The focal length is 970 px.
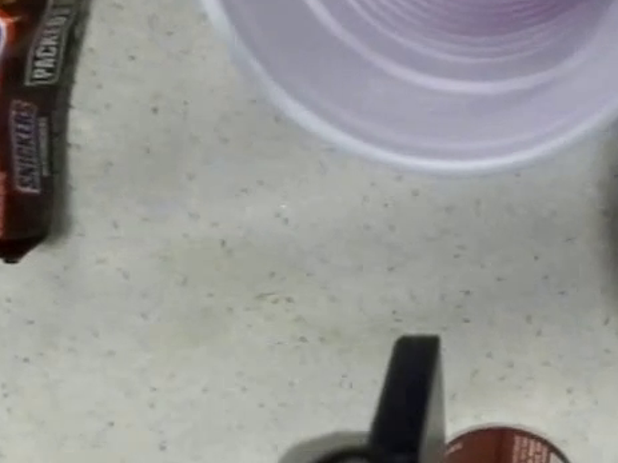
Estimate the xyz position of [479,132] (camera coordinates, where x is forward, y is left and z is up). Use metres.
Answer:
(0.194, -0.034, 0.020)

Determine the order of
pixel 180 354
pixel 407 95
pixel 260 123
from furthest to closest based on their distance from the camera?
pixel 180 354
pixel 260 123
pixel 407 95

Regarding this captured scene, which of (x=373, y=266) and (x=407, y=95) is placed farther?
(x=373, y=266)

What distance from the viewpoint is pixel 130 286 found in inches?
14.52

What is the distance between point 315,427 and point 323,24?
0.203 meters

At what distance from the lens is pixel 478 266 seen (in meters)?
0.328

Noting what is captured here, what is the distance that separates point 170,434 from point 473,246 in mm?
149

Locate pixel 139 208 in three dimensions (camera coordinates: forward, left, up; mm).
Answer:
(353, 56, 7)

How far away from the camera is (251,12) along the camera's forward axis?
0.633 ft

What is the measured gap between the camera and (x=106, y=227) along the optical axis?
36.0 centimetres

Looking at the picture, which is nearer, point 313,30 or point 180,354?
point 313,30

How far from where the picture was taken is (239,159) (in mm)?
334

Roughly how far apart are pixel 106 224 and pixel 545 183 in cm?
15.3

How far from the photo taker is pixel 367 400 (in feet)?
1.196

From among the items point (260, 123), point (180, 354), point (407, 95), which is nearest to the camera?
point (407, 95)

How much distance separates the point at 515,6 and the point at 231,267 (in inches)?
5.75

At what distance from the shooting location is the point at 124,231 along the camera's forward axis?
1.176 feet

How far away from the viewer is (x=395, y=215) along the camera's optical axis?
32.7cm

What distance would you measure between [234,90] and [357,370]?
110mm

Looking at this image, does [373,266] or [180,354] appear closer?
[373,266]

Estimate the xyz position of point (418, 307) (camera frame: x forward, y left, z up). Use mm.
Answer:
(341, -38, -27)

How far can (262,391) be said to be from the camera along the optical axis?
0.375 metres

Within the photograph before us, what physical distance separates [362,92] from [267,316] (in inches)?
6.69
